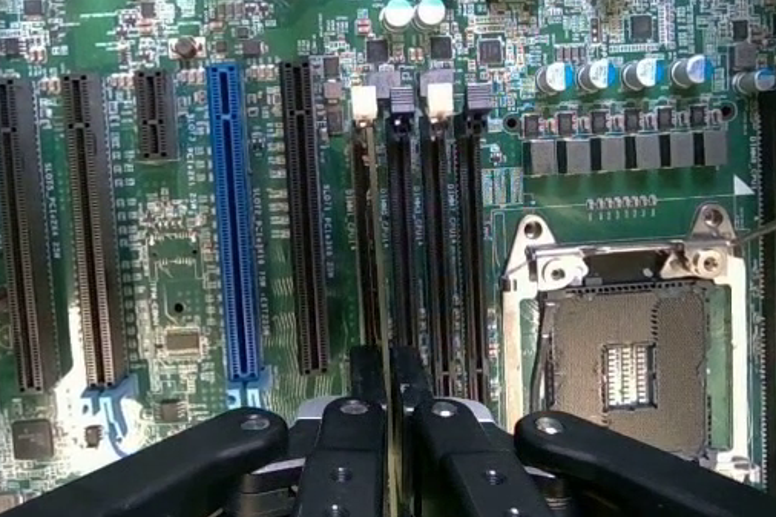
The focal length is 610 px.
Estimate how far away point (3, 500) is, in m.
0.183
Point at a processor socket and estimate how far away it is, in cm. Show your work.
Location: (623, 359)
Edges: (501, 355), (749, 340)
Apparent span = √((749 - 501)² + (355 - 340)²) = 248 px
Actual span ≈ 7.9 cm
Depth = focal length × actual span / apparent span = 610 × 7.9 / 248 = 19.4 cm
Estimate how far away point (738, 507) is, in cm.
7.8
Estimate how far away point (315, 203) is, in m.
0.177
